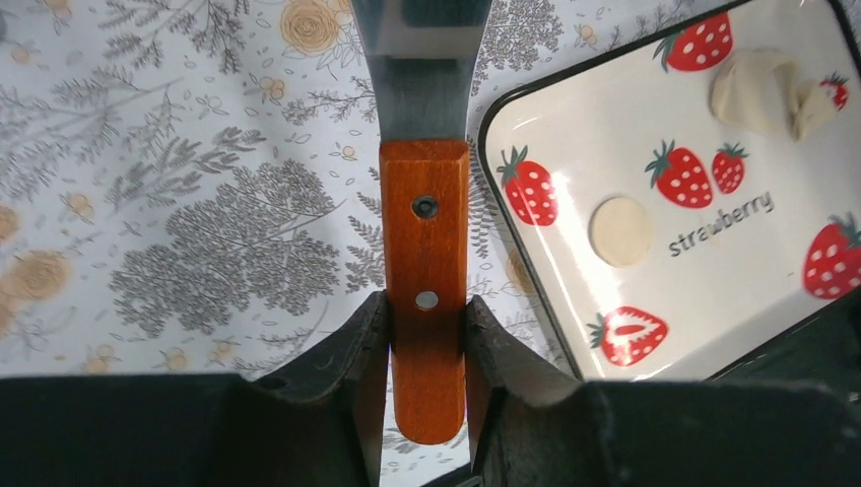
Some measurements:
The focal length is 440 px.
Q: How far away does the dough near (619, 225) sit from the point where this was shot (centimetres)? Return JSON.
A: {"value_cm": 34.0}
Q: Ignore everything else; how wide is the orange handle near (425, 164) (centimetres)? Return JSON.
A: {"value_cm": 2.3}
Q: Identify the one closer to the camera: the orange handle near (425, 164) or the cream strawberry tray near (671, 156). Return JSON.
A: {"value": "orange handle"}
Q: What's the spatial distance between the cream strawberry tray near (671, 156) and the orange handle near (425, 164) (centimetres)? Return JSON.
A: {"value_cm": 31.6}
